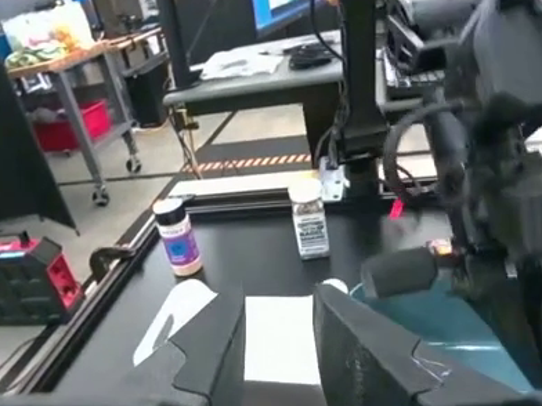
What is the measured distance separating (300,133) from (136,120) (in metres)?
1.948

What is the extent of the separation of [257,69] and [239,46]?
0.254m

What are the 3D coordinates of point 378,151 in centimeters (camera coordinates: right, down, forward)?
(16.0, -7.8, 69.4)

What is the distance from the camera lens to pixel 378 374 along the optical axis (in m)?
0.068

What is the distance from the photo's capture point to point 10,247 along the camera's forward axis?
6.213ft

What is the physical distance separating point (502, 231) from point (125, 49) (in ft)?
17.763

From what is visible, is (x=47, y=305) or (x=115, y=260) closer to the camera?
(x=115, y=260)

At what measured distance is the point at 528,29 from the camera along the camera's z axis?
0.239m

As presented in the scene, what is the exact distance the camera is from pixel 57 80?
277.4cm

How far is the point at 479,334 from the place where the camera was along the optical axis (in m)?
0.458

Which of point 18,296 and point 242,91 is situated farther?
point 18,296

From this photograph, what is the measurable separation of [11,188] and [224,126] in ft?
6.111

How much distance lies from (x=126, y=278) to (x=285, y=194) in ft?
1.035

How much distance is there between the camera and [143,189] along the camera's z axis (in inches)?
126.83

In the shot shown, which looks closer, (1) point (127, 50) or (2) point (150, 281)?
(2) point (150, 281)

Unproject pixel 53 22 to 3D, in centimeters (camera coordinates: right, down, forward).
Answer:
(-143.1, -118.4, 287.6)

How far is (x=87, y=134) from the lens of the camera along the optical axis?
2.972 meters

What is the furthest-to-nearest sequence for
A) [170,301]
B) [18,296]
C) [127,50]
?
[127,50] > [18,296] > [170,301]

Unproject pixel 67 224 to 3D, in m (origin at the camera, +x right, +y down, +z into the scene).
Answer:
(-1.356, 0.142, 2.873)

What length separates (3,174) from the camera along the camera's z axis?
112.97 inches

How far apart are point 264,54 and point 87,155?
2.138 m

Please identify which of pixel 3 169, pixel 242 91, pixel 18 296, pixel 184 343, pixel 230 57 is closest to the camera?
pixel 184 343

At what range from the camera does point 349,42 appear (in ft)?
1.938
